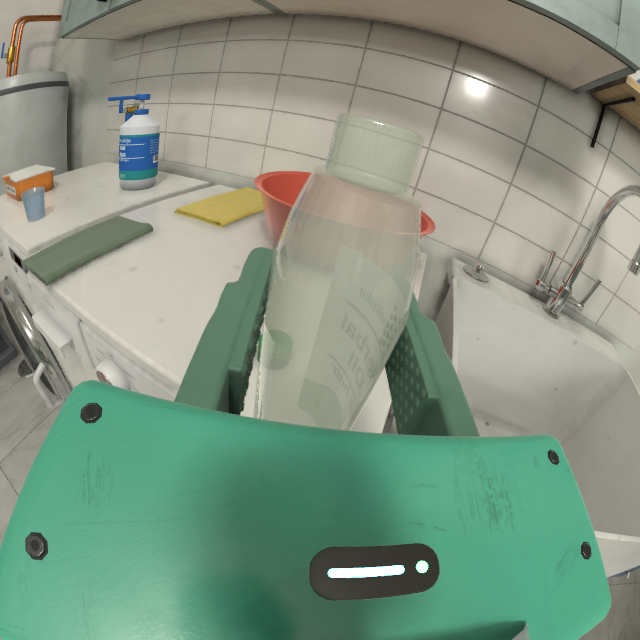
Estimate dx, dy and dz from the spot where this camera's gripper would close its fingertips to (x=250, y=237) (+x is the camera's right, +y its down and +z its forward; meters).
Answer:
(-0.129, -0.126, 0.381)

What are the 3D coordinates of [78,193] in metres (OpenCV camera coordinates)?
(-0.645, -0.338, 0.582)

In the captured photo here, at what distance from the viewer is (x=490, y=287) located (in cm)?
58.7

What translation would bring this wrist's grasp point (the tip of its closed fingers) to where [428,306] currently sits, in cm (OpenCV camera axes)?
(28.3, -1.2, 62.3)

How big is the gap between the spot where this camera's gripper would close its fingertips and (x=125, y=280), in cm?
33.9

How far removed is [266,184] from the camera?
1.681 ft

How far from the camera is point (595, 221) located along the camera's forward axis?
1.449ft

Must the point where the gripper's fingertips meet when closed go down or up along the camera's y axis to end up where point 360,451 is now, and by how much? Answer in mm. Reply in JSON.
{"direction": "down", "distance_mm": 45}

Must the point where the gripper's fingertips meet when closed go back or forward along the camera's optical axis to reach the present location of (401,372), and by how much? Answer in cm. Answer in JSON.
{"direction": "back", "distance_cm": 4.6}

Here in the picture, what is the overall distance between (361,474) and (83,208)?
0.769 m

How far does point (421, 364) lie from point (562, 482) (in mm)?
53

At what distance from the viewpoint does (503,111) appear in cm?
45.5

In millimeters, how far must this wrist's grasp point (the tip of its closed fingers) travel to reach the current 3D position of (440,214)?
604

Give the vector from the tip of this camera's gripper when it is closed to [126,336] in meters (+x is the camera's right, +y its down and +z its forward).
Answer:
(-0.210, 0.041, 0.135)

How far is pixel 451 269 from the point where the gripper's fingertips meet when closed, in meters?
0.566

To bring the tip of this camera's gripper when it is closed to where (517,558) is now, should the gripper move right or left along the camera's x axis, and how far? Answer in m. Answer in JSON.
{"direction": "right", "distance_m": 0.030}

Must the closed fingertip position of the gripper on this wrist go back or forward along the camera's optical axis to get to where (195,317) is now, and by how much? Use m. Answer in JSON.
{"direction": "forward", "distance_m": 0.185}

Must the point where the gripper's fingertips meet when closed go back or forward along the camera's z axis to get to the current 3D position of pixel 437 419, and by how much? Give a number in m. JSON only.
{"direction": "back", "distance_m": 0.068}

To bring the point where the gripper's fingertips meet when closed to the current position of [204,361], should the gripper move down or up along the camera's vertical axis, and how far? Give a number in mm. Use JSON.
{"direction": "down", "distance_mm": 33}

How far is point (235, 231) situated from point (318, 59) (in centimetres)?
47.6
